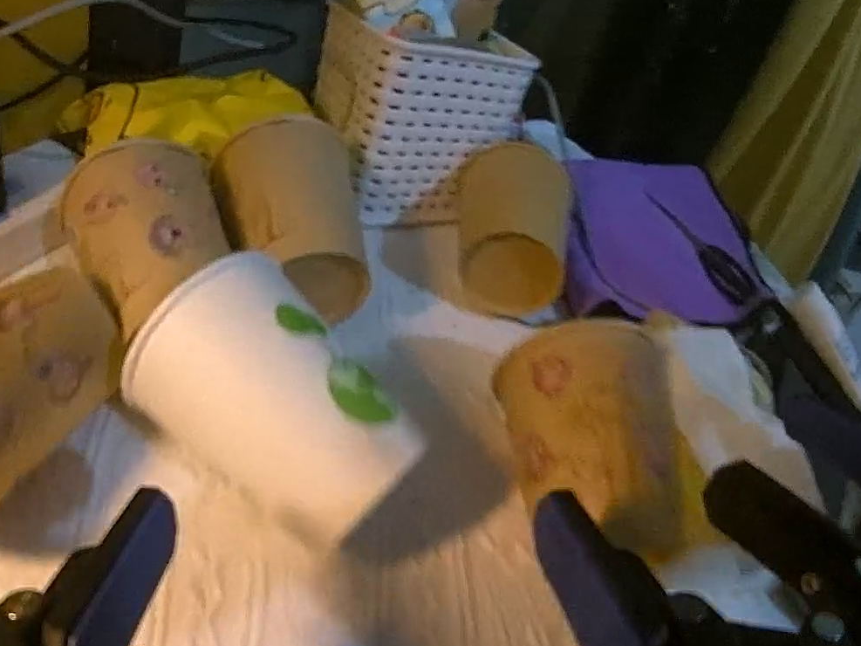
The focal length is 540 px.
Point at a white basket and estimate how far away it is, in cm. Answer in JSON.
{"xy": [414, 106], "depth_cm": 25.4}
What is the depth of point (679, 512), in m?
0.16
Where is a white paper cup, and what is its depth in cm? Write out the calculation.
Position in the image: (235, 370)
Opposite edges: (164, 299), (387, 491)
Size in the image = √((387 - 164)² + (491 - 299)²) = 294 px
Physical size ≈ 8.8 cm
Depth = focal length · physical size / size in the image = 540 · 8.8 / 294 = 16.2 cm
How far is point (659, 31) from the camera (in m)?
0.68
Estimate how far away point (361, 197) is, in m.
0.29
